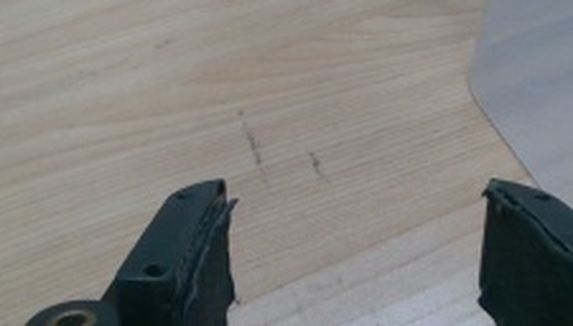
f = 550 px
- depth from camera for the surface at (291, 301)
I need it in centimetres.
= 19.2
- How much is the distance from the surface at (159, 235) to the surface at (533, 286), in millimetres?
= 57
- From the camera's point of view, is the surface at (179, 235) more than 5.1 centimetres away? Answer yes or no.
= yes
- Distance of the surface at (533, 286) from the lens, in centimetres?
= 8.2
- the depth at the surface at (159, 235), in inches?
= 3.3
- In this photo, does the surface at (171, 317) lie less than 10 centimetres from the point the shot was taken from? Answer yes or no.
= yes
